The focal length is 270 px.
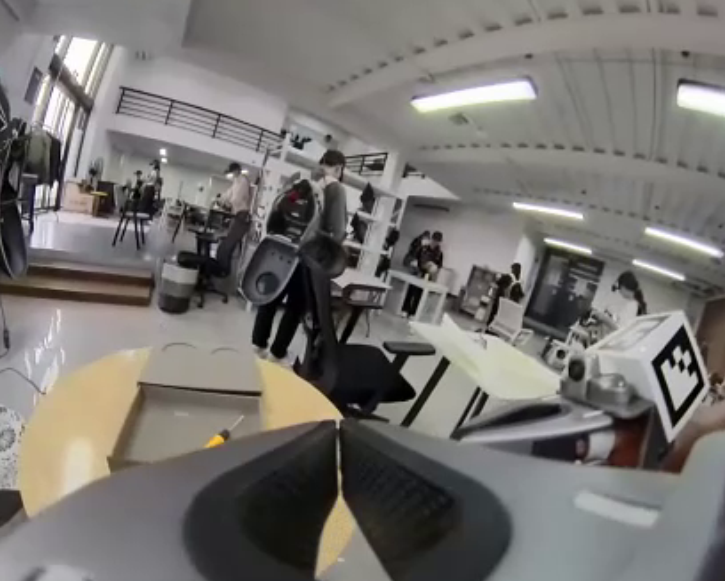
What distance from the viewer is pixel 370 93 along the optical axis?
2661mm

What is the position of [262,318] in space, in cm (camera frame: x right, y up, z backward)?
(-74.0, -21.2, -189.2)

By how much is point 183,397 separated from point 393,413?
1.752 meters

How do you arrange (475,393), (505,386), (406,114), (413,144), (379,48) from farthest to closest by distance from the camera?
1. (413,144)
2. (406,114)
3. (379,48)
4. (475,393)
5. (505,386)

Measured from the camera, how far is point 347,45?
6.842 ft

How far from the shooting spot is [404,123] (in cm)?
344.0

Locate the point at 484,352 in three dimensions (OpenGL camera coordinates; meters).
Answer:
(0.589, -0.296, -1.246)

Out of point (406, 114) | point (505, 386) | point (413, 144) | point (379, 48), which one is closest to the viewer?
point (505, 386)

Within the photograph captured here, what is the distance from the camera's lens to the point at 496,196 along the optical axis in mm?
4910

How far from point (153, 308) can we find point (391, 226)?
3.457m

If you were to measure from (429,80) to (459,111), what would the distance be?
615 mm

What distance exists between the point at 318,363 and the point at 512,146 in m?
3.747

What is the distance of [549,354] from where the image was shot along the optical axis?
4373 mm

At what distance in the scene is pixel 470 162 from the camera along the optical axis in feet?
12.509

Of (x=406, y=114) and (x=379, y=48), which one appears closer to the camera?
(x=379, y=48)

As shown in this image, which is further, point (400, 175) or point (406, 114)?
point (400, 175)

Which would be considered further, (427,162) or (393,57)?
(427,162)

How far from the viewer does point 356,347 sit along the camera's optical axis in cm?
162.8

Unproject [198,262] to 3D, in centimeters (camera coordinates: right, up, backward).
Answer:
(-168.1, 30.2, -245.0)

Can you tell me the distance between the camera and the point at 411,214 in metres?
5.641

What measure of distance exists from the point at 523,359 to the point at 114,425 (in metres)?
1.580

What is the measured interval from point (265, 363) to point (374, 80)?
3136mm

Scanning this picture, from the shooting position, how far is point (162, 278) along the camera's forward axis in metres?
2.138
